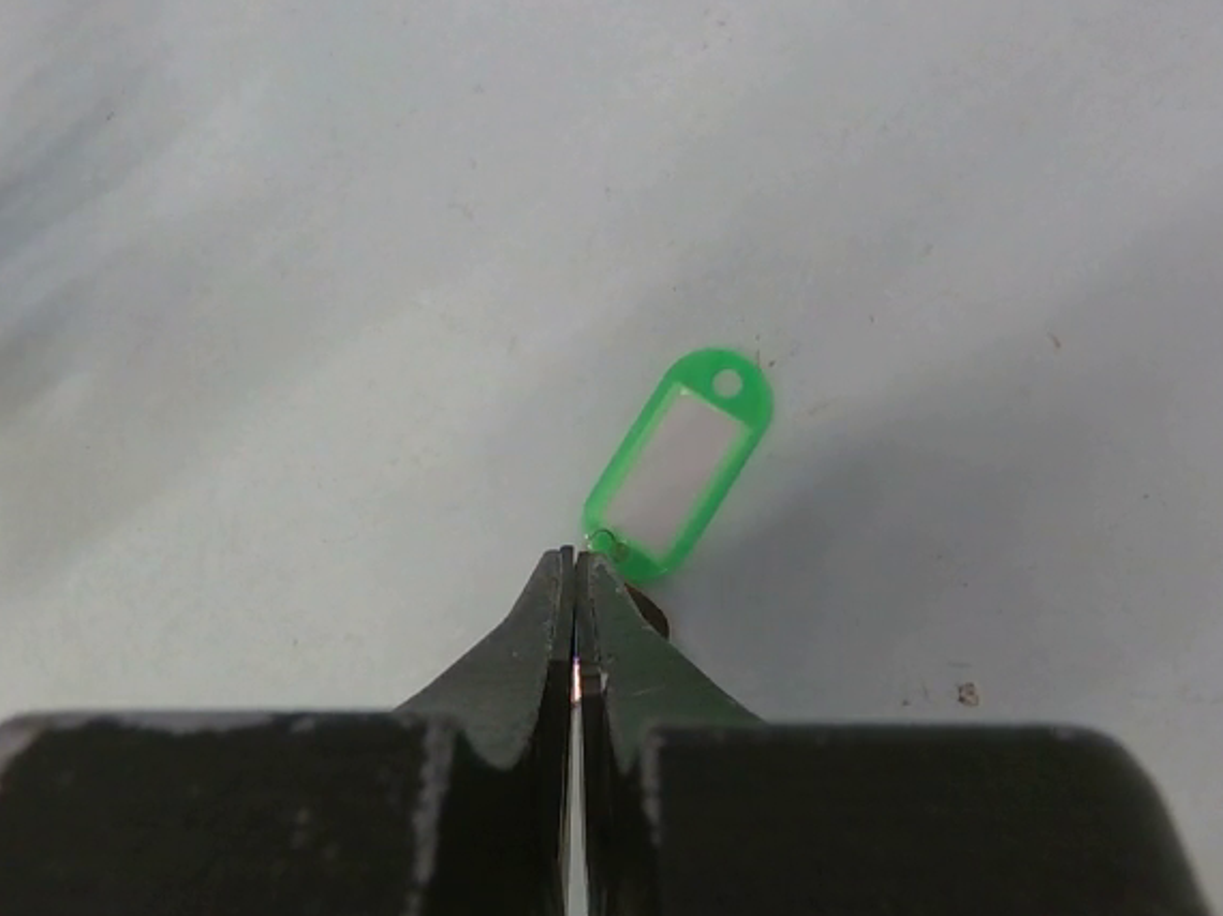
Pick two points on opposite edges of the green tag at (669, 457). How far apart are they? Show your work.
True size ~ 2.3 cm
Edges: (630, 432), (726, 493)
Apparent size = sqrt((726 - 630)**2 + (493 - 432)**2) = 114 px
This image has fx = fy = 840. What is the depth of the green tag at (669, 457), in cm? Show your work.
Depth = focal length * true size / apparent size = 840 * 2.3 / 114 = 16.9 cm
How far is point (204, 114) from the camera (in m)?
0.20
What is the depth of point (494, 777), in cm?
4.2
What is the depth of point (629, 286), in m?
0.18
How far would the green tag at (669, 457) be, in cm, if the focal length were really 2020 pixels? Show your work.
Depth = focal length * true size / apparent size = 2020 * 2.3 / 114 = 40.8 cm
